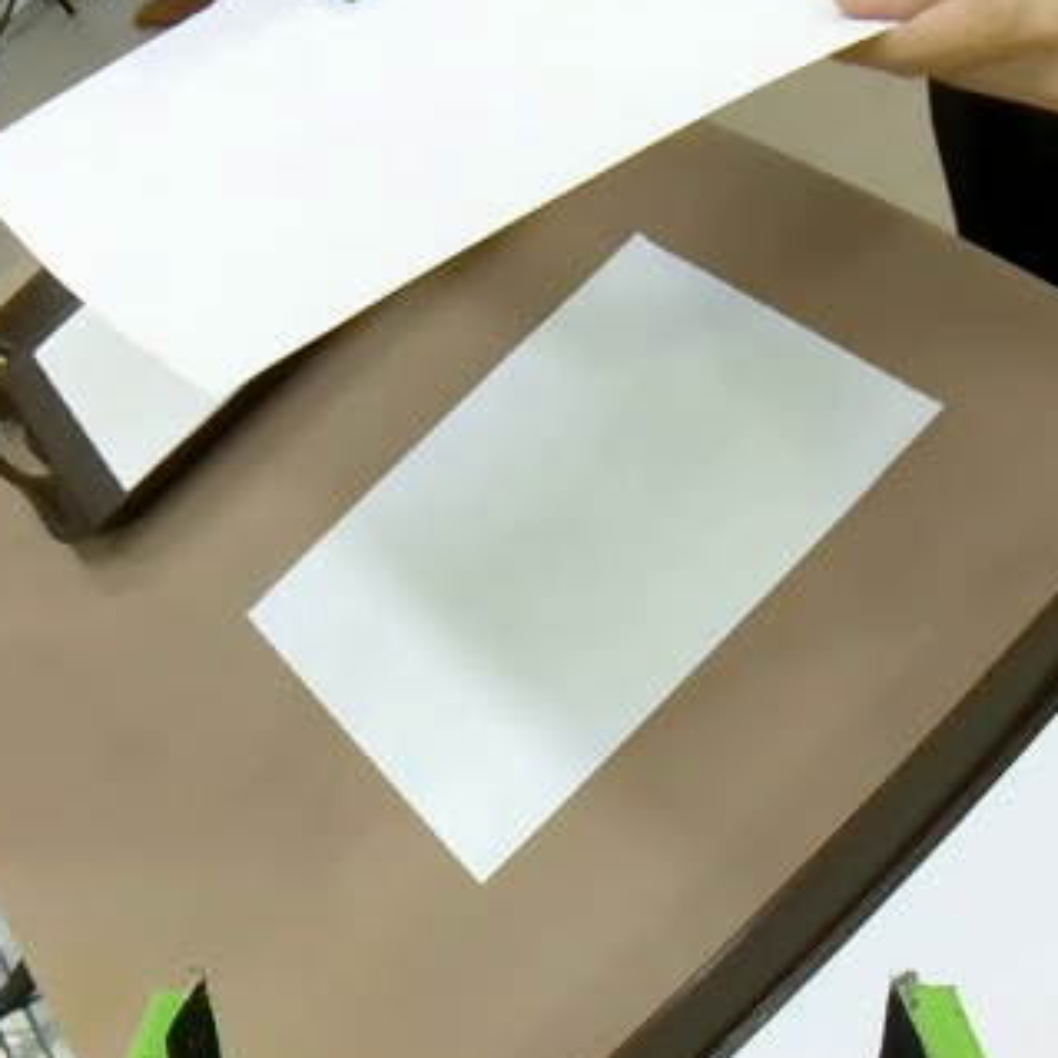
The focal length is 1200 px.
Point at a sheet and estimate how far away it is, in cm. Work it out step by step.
Pixel: (625, 489)
Edges: (365, 747), (789, 323)
Size in the image = √((789 − 365)² + (747 − 323)²) = 600 px
Actual size ≈ 29.1 cm
Depth = focal length × actual size / size in the image = 1200 × 29.1 / 600 = 58.2 cm
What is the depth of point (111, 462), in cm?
70.6
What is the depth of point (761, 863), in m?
0.459
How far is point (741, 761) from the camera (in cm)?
48.0
